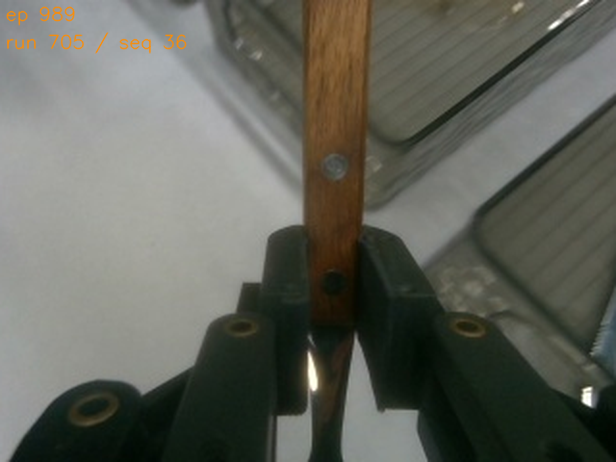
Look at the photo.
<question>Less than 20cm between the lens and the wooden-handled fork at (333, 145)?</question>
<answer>Yes.</answer>
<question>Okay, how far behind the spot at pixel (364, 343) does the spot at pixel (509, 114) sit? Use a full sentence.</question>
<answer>The difference in camera distance, the spot at pixel (509, 114) minus the spot at pixel (364, 343), is 15.9cm.</answer>
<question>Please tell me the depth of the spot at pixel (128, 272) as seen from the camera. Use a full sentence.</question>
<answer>The range from the camera to the spot at pixel (128, 272) is 21.8cm.</answer>
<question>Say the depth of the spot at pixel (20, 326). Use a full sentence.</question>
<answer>Seen from the camera, the spot at pixel (20, 326) lies at a depth of 21.0cm.</answer>
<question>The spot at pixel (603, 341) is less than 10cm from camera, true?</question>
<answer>No.</answer>
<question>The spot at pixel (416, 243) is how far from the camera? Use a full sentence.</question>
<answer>Along the camera's viewing axis, the spot at pixel (416, 243) is 22.3cm out.</answer>
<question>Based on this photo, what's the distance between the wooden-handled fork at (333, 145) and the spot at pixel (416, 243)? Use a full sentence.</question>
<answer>Taking depth into account, the wooden-handled fork at (333, 145) and the spot at pixel (416, 243) are 15.4cm apart.</answer>
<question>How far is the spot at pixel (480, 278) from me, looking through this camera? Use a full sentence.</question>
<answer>The distance from the camera to the spot at pixel (480, 278) is 21.6cm.</answer>
